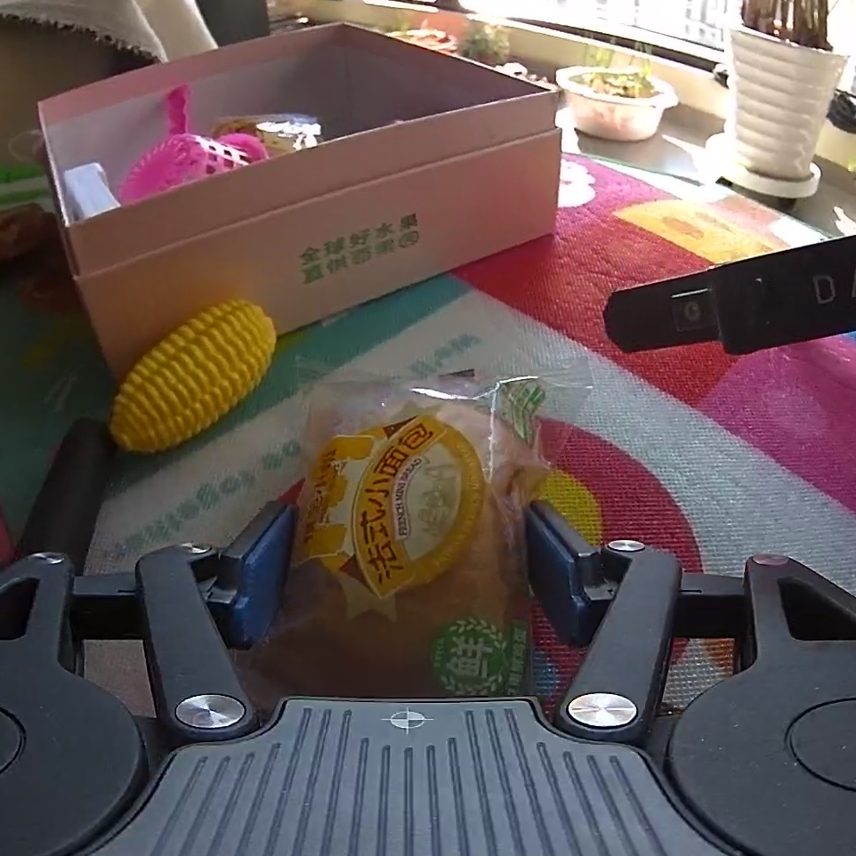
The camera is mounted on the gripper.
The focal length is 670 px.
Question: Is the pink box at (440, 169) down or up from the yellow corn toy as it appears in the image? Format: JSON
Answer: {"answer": "up"}

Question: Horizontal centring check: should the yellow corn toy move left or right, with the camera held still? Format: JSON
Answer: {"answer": "right"}

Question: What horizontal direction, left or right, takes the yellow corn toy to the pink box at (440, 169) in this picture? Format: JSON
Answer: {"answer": "right"}

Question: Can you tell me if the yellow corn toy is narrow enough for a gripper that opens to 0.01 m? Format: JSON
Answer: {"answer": false}

